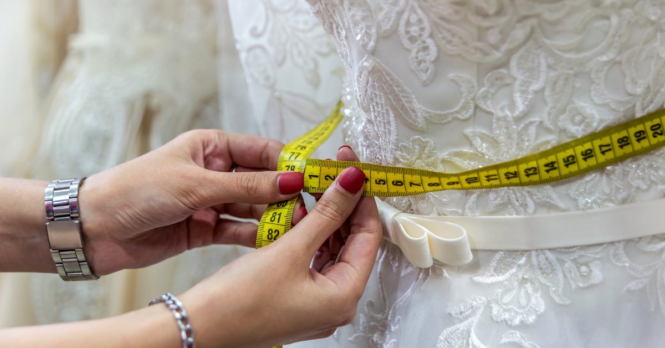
Measure the width of the silver wristwatch from the image. Tell me briefly.
Roughly 20 millimetres.
